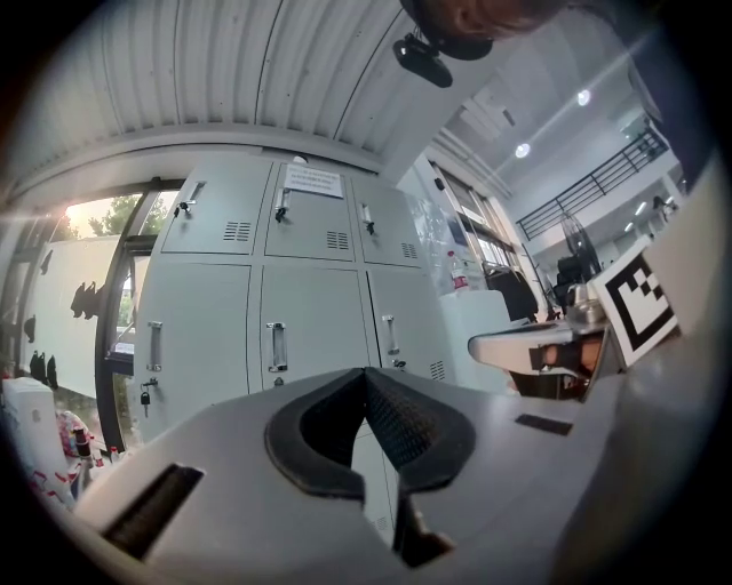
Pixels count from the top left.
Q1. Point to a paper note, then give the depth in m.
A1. column 313, row 178, 0.571 m

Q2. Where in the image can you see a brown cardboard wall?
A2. brown cardboard wall not visible

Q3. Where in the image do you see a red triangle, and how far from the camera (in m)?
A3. not in this picture

